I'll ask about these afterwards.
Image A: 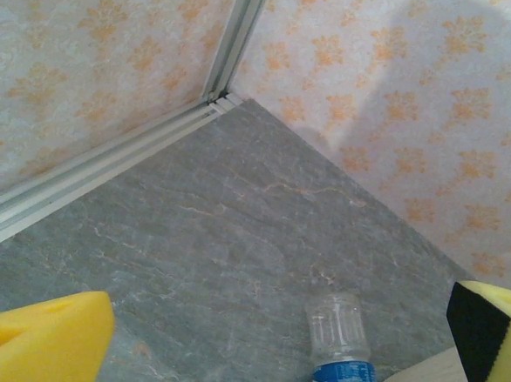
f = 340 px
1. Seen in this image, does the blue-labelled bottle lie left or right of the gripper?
right
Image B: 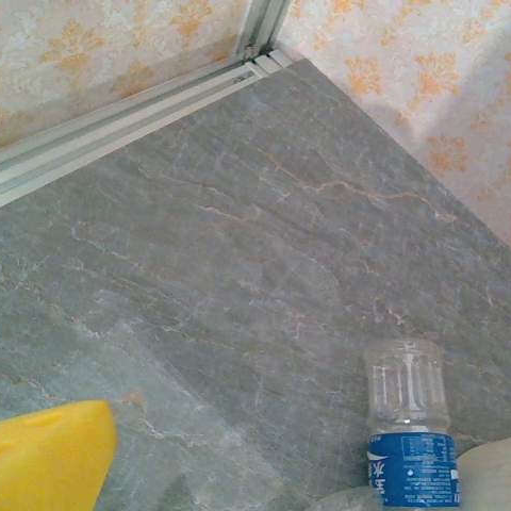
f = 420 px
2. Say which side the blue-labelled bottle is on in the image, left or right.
right
